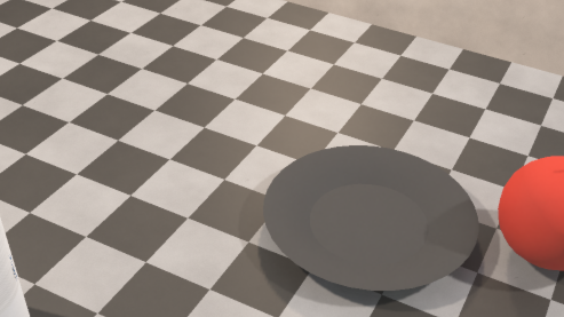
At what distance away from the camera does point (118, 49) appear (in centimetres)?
70.8

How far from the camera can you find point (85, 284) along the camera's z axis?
1.543 ft

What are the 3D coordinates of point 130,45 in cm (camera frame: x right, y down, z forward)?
(-14.7, -11.0, 71.6)

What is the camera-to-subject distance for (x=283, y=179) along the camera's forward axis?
0.537 metres

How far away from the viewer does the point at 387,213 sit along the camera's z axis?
20.70 inches

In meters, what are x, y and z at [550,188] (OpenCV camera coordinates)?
(0.171, 0.019, 0.453)

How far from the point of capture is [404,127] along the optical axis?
2.033ft

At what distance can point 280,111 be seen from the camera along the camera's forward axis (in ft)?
2.077

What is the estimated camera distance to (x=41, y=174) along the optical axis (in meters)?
0.557

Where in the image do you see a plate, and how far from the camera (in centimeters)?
[371, 218], 52.1 centimeters

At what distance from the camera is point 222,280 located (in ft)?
1.560
